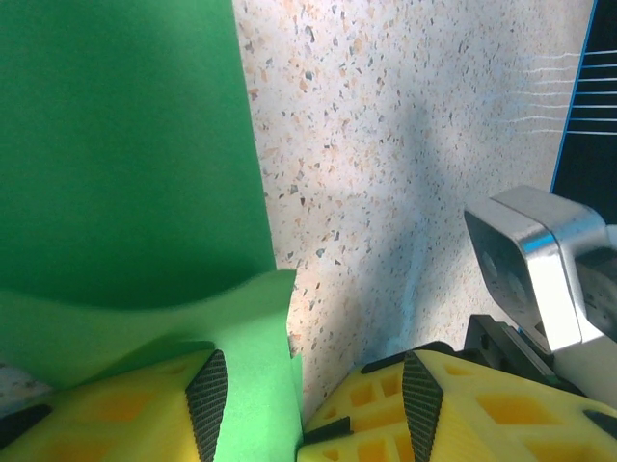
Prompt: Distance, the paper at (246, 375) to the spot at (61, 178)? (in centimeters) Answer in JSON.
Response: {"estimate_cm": 7.0}

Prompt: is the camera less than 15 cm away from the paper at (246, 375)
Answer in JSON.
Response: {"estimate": true}

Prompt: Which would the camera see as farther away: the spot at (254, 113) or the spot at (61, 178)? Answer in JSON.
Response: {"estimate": "spot at (254, 113)"}

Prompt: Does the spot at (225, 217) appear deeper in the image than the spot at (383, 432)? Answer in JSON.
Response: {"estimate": false}

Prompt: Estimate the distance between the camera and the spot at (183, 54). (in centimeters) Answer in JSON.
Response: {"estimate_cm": 7.5}

